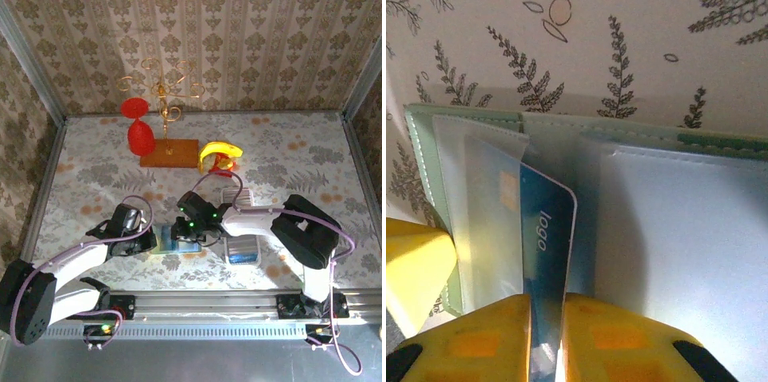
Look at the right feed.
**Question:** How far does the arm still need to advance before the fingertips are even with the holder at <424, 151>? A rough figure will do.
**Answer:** ~5 cm

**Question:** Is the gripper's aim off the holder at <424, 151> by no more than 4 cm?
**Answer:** Nope

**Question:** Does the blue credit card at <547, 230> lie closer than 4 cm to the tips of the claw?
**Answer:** Yep

